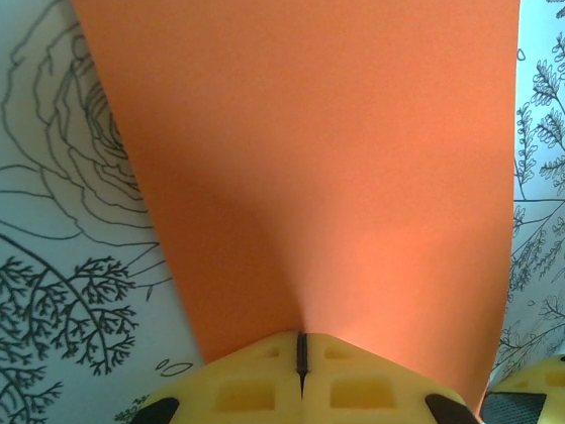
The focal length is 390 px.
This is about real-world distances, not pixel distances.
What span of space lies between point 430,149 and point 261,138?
4.5cm

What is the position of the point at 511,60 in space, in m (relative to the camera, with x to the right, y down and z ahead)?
(0.059, -0.039, 0.098)

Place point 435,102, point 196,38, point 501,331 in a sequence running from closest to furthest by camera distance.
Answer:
point 196,38 → point 435,102 → point 501,331

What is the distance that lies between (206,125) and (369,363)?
53mm

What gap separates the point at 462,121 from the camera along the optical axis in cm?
9.6

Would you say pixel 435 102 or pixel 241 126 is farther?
pixel 435 102

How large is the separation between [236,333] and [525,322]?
0.129 m

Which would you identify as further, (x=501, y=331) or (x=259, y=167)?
(x=501, y=331)

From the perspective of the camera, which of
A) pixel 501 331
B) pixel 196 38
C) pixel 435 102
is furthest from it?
pixel 501 331

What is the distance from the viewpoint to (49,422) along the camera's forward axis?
7.1 cm

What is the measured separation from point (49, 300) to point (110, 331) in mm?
12

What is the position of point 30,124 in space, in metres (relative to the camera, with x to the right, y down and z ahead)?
(-0.035, -0.012, 0.055)

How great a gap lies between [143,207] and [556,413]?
0.552ft

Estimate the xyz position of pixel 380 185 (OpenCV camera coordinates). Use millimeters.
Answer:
(22, -6, 89)

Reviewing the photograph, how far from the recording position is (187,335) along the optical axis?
0.258 feet

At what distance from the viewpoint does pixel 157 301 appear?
7.3cm

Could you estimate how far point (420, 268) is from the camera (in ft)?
0.349

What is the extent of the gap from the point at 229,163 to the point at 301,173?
0.60 inches

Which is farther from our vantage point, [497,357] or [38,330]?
[497,357]

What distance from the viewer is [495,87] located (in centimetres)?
9.8

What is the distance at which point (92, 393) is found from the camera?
0.073m

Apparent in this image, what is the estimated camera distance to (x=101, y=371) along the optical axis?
0.237ft

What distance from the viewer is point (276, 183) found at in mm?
76
